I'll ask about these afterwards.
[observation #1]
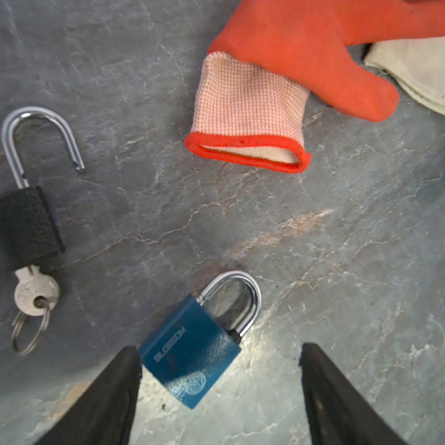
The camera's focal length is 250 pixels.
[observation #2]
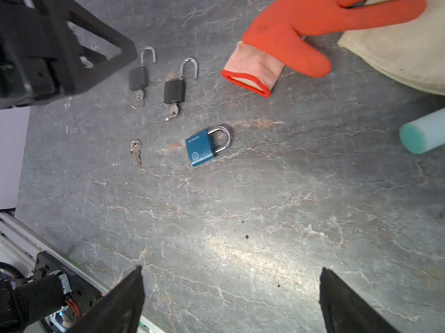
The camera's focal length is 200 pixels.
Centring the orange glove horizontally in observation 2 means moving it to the left.
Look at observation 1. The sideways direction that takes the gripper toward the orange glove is right.
